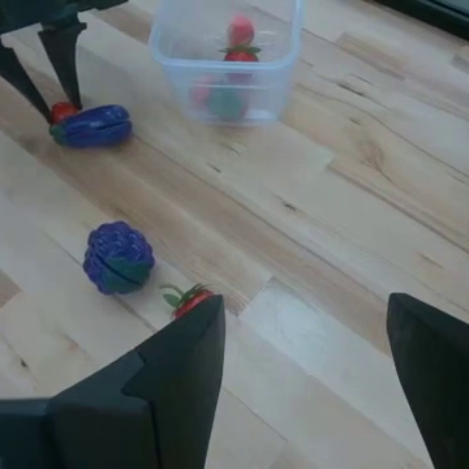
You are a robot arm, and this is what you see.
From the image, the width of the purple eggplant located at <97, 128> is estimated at 3.2 centimetres.
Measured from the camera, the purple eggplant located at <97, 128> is 38.2 centimetres away.
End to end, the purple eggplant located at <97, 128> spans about 7.0 centimetres.
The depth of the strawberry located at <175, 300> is 31.0 centimetres.
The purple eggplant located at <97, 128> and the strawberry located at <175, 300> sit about 18.4 centimetres from each other.
